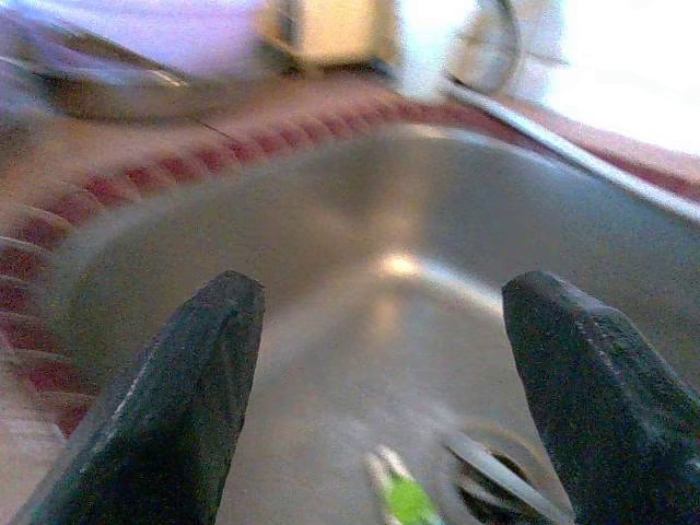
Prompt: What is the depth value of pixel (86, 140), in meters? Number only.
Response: 0.232

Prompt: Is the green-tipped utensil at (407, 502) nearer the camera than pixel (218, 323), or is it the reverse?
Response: pixel (218, 323)

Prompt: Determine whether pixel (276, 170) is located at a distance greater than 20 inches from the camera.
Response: no

